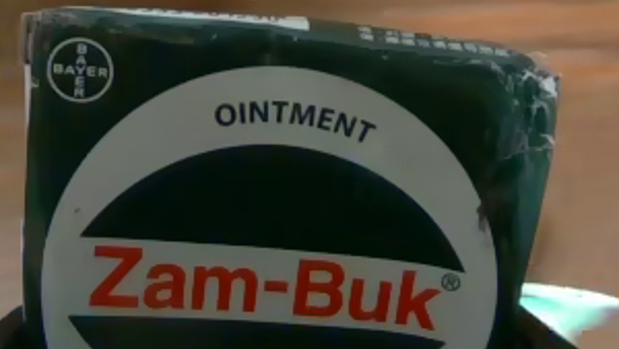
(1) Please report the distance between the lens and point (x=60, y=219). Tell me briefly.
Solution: That's 7.8cm.
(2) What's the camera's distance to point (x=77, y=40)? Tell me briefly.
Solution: Depth: 7.4cm.
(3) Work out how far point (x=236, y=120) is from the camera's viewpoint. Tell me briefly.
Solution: About 7.9cm from the camera.
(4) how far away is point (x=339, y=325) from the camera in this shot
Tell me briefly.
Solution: 8.3cm from the camera.
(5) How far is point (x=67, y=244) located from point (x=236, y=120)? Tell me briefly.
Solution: Just about 2.5cm.
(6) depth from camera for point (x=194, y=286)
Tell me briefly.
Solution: 8.1cm from the camera.
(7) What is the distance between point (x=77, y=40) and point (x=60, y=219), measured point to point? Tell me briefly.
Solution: It comes to 2.1cm.
